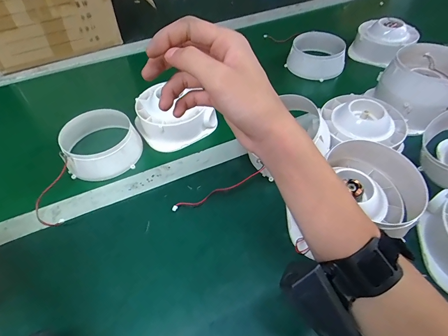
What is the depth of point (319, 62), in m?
0.616
